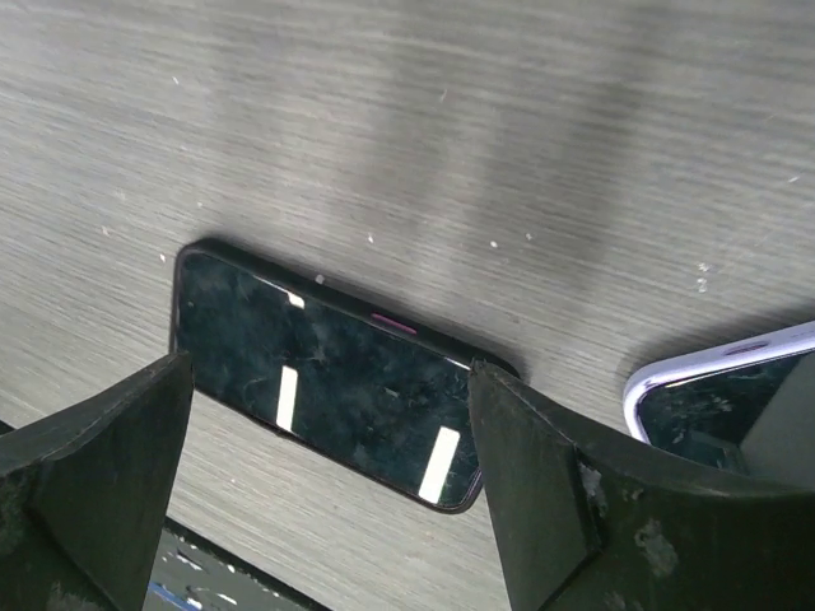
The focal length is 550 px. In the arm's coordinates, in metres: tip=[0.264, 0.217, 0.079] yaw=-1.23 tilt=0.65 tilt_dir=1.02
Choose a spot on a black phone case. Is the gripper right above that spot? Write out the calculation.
Black phone case: pixel (452, 349)
Spot straight below the gripper: (408, 289)
Offset right in the image: about 0.020 m
Offset up in the image: about -0.018 m
Image right, in the arm's axes = (cos(yaw), sin(yaw)) = (cos(-1.23), sin(-1.23)) = (0.334, -0.942)
Image up, in the arm's axes = (-sin(yaw), cos(yaw)) = (0.942, 0.334)
Move = offset right * image right + offset up * image up = 0.020 * (0.334, -0.942) + (-0.018) * (0.942, 0.334) = (-0.010, -0.025) m
Target = tip + move = (0.264, 0.217) + (-0.010, -0.025) = (0.254, 0.192) m
Distance to move = sqrt((-0.010)^2 + (-0.025)^2) = 0.027 m
Lined up (within 0.02 m)? 0.027 >= 0.02, so no
